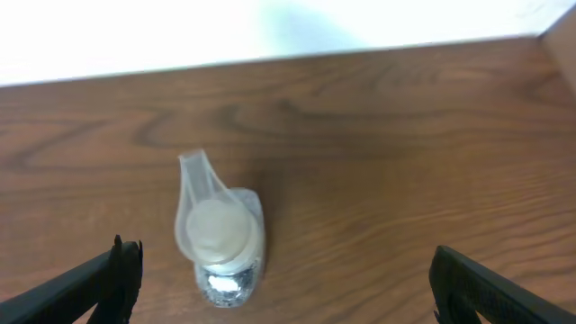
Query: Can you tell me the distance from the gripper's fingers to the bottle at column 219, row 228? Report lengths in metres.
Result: 0.056 metres
